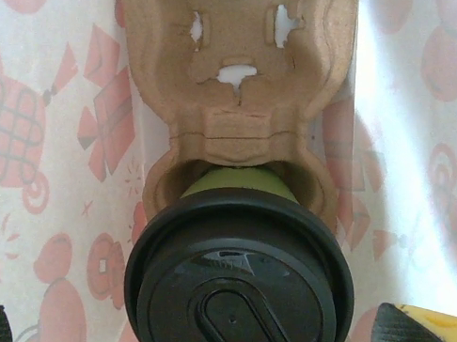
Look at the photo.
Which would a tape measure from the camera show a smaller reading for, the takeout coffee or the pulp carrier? the takeout coffee
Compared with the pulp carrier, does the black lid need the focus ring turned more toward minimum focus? yes
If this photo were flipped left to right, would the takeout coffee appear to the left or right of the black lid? right
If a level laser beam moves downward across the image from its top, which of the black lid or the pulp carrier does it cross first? the pulp carrier
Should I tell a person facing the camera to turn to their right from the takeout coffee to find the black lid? no
